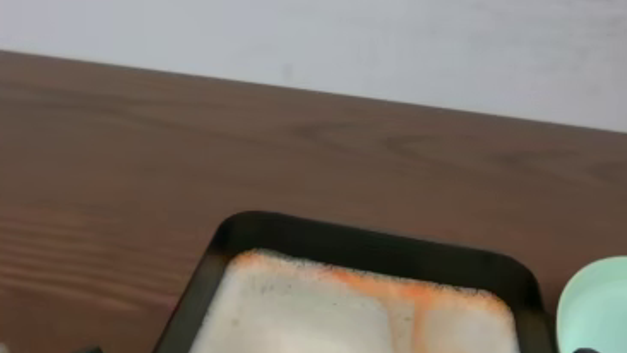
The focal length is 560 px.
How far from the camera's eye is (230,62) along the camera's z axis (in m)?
0.582

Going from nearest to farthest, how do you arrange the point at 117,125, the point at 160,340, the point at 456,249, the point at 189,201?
the point at 160,340, the point at 456,249, the point at 189,201, the point at 117,125

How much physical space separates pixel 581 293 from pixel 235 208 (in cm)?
23.8

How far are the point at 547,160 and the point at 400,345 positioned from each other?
11.85 inches

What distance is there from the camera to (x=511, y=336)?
323 millimetres

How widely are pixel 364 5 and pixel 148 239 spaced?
0.312m

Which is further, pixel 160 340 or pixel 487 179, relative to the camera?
pixel 487 179

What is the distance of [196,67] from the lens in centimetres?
58.7

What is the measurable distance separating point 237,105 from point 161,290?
263mm

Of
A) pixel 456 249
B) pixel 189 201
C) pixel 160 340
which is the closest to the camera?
pixel 160 340

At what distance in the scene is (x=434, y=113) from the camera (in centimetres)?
58.7

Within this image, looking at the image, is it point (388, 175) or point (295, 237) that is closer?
point (295, 237)

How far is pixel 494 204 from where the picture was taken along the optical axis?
45.0 centimetres

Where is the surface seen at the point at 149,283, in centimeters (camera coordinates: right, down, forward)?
(-9.8, 6.5, 33.9)

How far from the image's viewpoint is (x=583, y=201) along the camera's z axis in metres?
0.467

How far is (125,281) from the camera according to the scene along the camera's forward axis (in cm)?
33.9

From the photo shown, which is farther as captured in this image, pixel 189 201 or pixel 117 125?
pixel 117 125

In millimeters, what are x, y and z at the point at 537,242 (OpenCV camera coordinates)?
(169, 50, 412)

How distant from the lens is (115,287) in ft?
1.095

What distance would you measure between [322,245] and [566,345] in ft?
0.490

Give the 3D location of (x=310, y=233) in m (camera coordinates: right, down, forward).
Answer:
(-0.001, 0.036, 0.347)

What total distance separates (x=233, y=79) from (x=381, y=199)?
9.41 inches

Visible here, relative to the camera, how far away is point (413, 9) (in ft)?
1.777
